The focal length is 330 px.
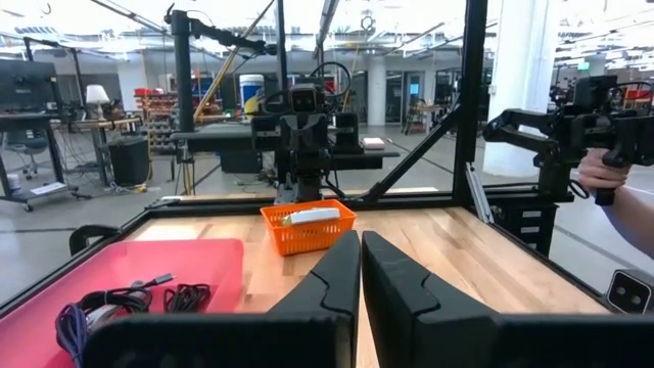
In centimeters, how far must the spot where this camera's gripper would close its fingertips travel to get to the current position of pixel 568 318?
7.5

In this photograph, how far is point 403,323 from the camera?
0.064 meters

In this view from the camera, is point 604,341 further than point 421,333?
No

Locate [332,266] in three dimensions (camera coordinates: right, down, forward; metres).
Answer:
(0.001, 0.019, 0.078)

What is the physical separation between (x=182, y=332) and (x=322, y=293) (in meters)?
0.033

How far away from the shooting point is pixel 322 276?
73 mm

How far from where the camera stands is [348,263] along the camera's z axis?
0.261 feet

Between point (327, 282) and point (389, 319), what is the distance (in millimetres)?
16

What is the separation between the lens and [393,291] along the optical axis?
2.72 inches

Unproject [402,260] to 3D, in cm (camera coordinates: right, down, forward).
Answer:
(1.8, 1.8, 8.2)

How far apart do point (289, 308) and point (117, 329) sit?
30 mm

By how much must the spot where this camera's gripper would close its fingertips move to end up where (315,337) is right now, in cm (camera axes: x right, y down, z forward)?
(-1.2, -0.3, -7.5)

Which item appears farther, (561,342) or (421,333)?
(421,333)

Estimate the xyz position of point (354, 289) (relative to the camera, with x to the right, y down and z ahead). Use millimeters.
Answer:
(5, 21, 67)

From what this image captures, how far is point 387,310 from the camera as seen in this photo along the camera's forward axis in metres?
0.074

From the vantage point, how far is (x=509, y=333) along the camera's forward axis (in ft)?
0.115

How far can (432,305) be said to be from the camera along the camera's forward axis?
0.197 feet

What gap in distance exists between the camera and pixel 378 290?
80 mm

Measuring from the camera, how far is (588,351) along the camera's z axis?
0.116ft
